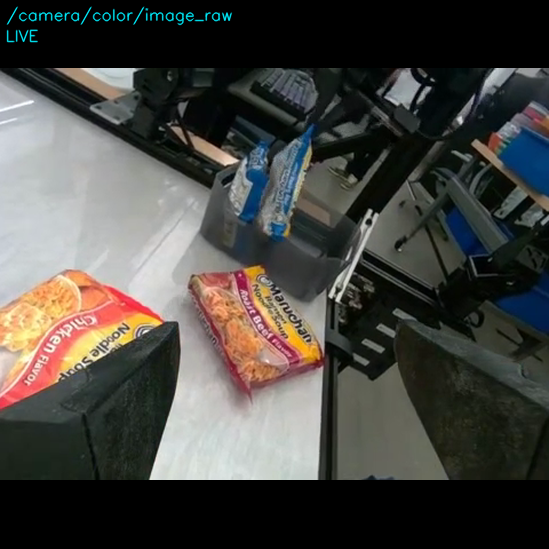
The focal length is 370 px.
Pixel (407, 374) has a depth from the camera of 4in.
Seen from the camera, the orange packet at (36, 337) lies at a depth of 10in.
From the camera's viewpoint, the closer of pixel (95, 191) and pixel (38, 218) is pixel (38, 218).
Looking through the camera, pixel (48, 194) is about 16in away.
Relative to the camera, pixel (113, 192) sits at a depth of 18in.
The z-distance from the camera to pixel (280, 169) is 17in.
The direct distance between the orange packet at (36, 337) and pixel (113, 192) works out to 10in.
